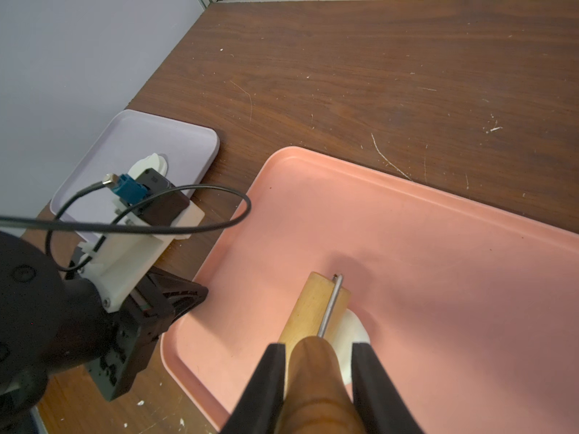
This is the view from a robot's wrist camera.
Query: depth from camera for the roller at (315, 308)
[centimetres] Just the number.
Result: 18.7
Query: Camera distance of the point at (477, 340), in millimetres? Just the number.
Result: 183
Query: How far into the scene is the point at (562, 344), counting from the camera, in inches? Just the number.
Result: 6.4
